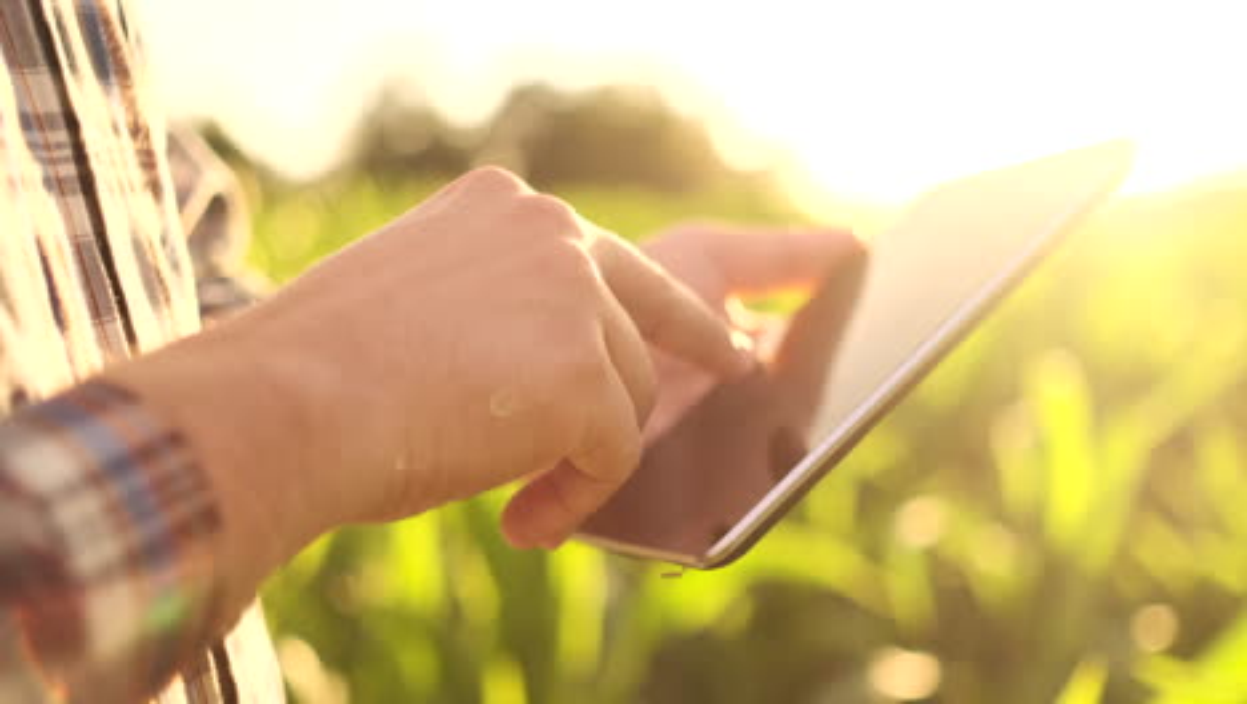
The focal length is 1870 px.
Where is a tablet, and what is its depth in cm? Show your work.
Location: (845, 361)
Edges: (627, 553), (1123, 142)
Size in pixels = sqrt((1123 - 627)**2 + (553 - 142)**2) = 644 px
True size ~ 19.0 cm
Depth = focal length * true size / size in pixels = 1870 * 19.0 / 644 = 55.2 cm
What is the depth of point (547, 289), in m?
0.432
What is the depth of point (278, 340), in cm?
39.4
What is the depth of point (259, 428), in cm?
37.8
